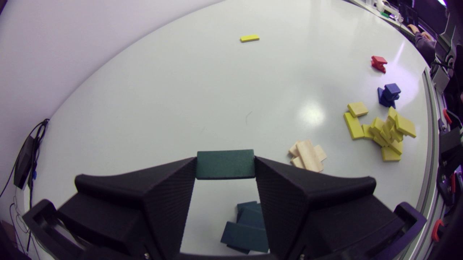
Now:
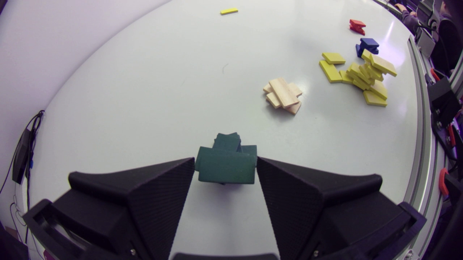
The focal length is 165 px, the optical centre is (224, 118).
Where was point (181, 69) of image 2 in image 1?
[199, 111]
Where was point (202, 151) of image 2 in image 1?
[228, 224]
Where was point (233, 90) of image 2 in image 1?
[256, 146]
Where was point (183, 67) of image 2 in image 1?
[201, 109]
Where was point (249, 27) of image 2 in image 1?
[272, 62]
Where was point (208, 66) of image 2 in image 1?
[229, 112]
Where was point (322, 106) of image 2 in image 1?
[342, 167]
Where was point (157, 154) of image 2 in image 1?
hidden
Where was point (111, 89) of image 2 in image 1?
[121, 119]
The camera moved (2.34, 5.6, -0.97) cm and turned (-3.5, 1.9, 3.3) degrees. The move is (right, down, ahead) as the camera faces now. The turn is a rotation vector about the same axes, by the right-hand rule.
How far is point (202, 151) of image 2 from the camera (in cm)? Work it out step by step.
Match in image 1: (228, 224)
Lens distortion: too large to triangulate
Depth ≈ 13.5 cm
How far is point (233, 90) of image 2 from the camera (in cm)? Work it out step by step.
Match in image 1: (256, 146)
Lens distortion: small
With the camera's turn undone = (256, 146) rotated by (3.5, -1.9, -3.3) degrees = (251, 134)
Parallax in y = 134 - 90 = 44 px
Pixels from centre = 134 - 118 = 16 px
Depth = (focal length * move down - pixels from centre * move ahead) / parallax = (165 * 5.6 - 16 * (-0.97)) / 44 = (924 - (-15.52)) / 44 = 939.52 / 44 = 21.4 cm
